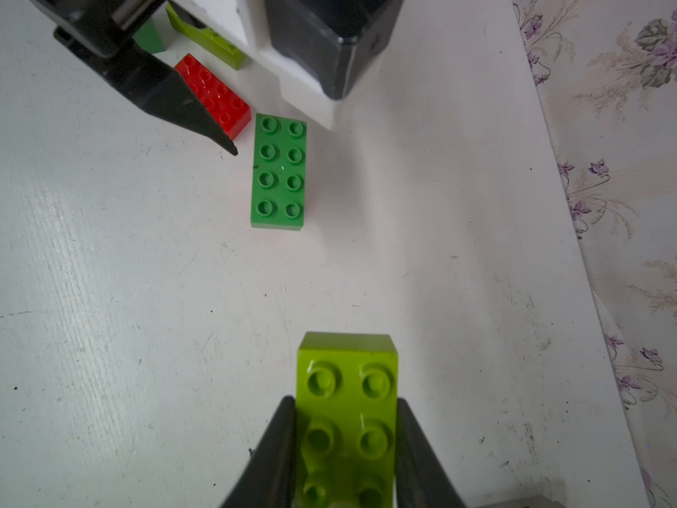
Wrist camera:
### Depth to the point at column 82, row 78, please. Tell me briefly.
The point at column 82, row 78 sits 237 millimeters from the camera.

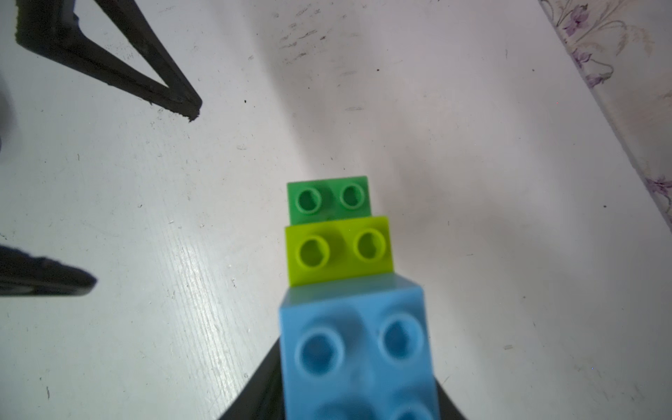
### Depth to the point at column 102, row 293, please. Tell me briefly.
The point at column 102, row 293 sits 223 millimeters from the camera.

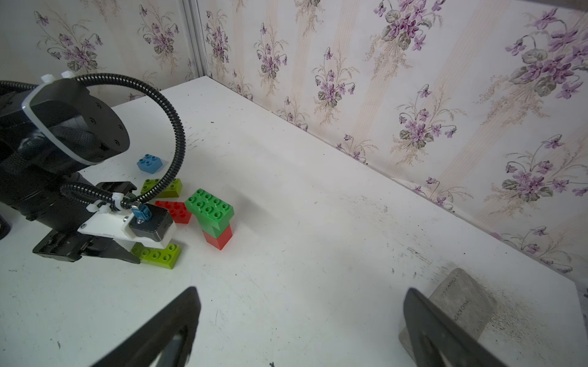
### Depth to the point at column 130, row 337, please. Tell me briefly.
The point at column 130, row 337 sits 67 millimeters from the camera.

